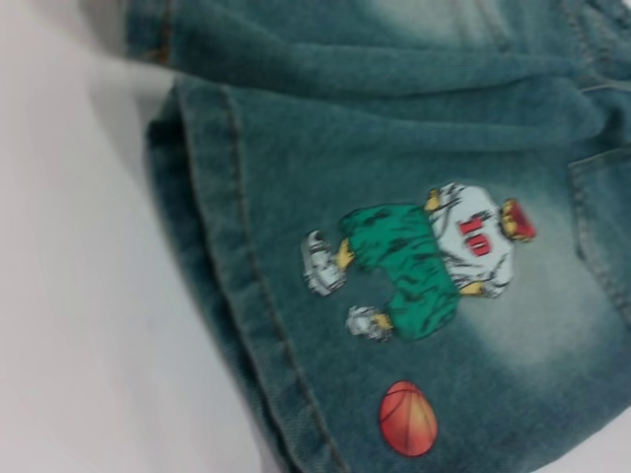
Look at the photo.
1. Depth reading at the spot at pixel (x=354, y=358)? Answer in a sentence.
Judging by eye, the spot at pixel (x=354, y=358) is 218 mm from the camera.
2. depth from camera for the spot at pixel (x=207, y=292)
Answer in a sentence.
The distance from the camera to the spot at pixel (x=207, y=292) is 191 mm.
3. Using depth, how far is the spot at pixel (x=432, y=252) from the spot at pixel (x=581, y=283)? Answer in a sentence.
The distance separating the spot at pixel (x=432, y=252) and the spot at pixel (x=581, y=283) is roughly 122 mm.
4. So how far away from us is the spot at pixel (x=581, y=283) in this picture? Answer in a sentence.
The camera sees the spot at pixel (x=581, y=283) at a depth of 340 mm.
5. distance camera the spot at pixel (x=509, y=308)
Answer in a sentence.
Measured from the camera, the spot at pixel (x=509, y=308) is 291 mm away.
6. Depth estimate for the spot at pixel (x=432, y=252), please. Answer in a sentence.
The range from the camera to the spot at pixel (x=432, y=252) is 269 mm.
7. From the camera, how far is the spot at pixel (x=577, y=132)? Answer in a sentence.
The spot at pixel (x=577, y=132) lies at roughly 345 mm from the camera.
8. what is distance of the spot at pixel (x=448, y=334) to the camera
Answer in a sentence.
In this image, the depth of the spot at pixel (x=448, y=334) is roughly 256 mm.
